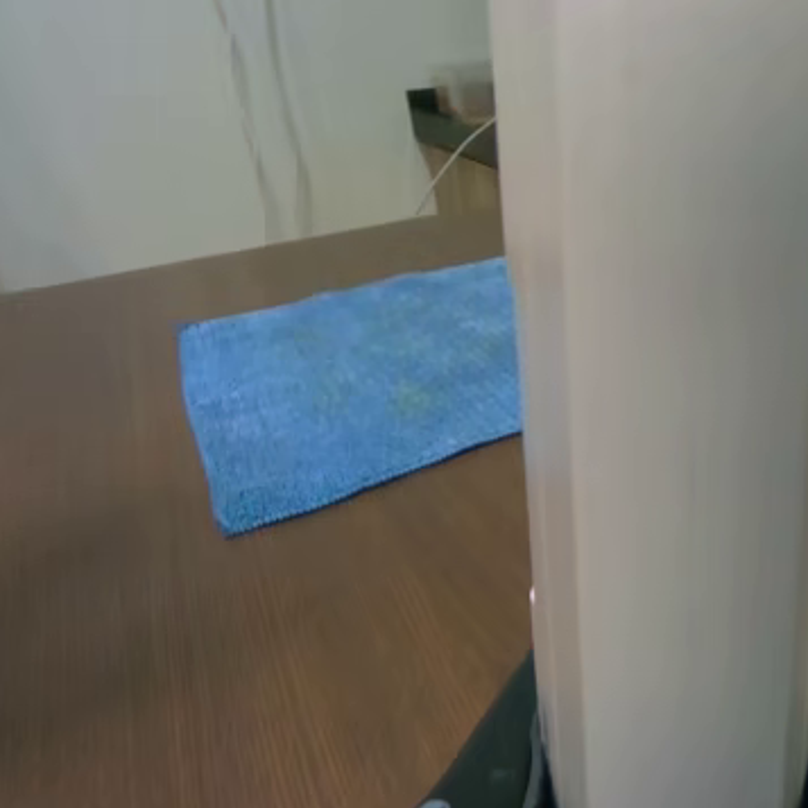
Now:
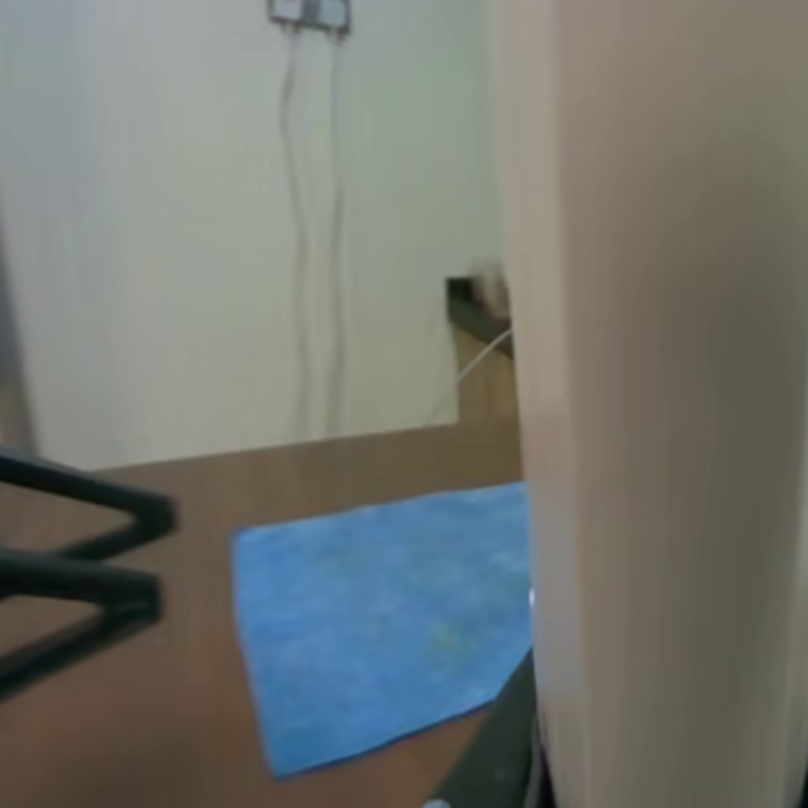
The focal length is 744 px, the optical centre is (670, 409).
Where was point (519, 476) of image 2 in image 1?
[500, 253]
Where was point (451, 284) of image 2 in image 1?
[413, 96]
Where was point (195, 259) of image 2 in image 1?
[124, 88]
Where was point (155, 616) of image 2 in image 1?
moved
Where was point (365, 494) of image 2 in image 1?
[324, 285]
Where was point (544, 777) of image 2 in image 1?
on the gripper
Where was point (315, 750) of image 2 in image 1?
[271, 506]
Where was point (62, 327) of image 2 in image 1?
out of view
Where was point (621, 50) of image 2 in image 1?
out of view
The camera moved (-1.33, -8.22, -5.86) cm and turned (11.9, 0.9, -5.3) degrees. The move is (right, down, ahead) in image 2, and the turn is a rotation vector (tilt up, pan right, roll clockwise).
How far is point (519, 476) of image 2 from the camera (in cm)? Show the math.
Same point in image 1: (500, 253)
Lens distortion: small
With the camera's turn undone = (500, 253) rotated by (-11.9, -0.9, 5.3) degrees = (500, 394)
Disparity in y = 394 - 476 = -82 px
Pixels from centre = 394 - 409 = -15 px
Depth = (focal length * move down - pixels from centre * move ahead) / disparity = (744 * (-8.22) - (-15) * (-5.86)) / (-82) = (-6115.68 - 87.9) / (-82) = -6203.58 / (-82) = 75.7 cm
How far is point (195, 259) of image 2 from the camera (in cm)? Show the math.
Same point in image 1: (124, 88)
Lens distortion: small
With the camera's turn undone = (124, 88) rotated by (-11.9, -0.9, 5.3) degrees = (168, 210)
Disparity in y = 210 - 259 = -49 px
Pixels from centre = 210 - 409 = -199 px
Depth = (focal length * move down - pixels from centre * move ahead) / disparity = (744 * (-8.22) - (-199) * (-5.86)) / (-49) = (-6115.68 - 1166.14) / (-49) = -7281.82 / (-49) = 148.6 cm
